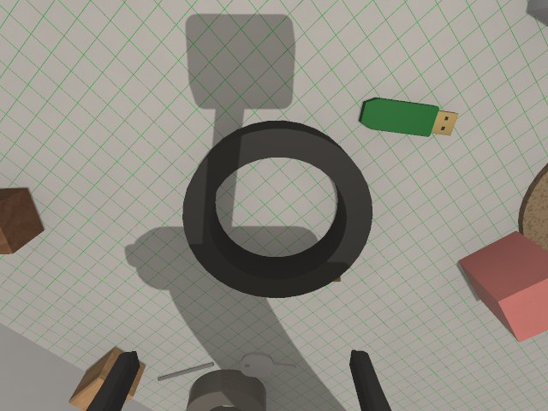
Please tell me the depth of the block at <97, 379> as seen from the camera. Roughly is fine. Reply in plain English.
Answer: Depth: 215 millimeters.
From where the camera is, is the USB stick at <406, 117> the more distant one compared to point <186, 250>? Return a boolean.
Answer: False
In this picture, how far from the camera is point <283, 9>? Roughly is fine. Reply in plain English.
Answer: The camera is 148 millimeters from point <283, 9>.
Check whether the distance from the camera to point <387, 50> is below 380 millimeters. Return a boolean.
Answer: True
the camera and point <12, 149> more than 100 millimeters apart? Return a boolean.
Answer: True
